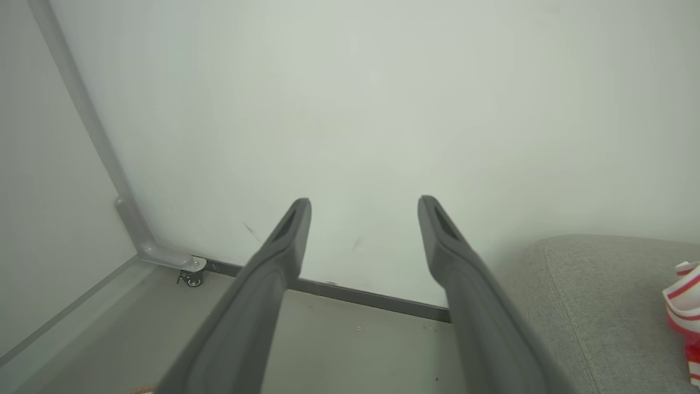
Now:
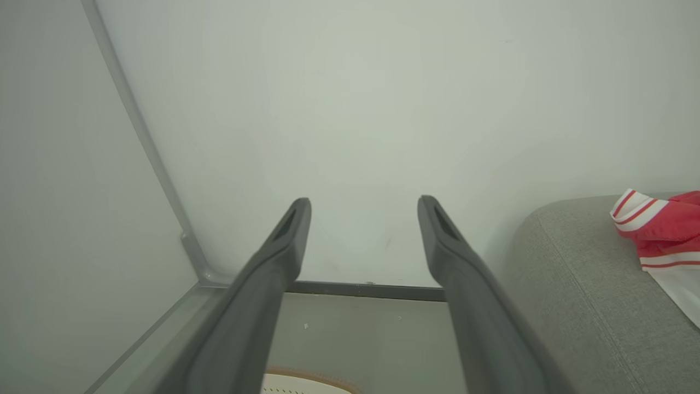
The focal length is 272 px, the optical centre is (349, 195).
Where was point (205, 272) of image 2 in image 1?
[146, 245]
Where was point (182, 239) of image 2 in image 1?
[117, 205]
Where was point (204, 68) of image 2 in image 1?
out of view
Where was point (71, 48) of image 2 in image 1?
out of view
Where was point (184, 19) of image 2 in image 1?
out of view
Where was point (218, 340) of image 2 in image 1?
on the gripper
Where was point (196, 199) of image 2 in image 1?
[136, 160]
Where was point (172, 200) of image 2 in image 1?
[107, 157]
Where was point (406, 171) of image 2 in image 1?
[390, 165]
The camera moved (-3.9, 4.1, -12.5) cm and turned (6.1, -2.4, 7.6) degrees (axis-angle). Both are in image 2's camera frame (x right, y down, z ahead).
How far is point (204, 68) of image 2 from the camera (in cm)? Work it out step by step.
In image 1: out of view, so can't triangulate
Depth by eye ≈ 59.4 cm
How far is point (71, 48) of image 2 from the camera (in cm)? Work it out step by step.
In image 1: out of view, so can't triangulate
Depth by eye ≈ 55.0 cm
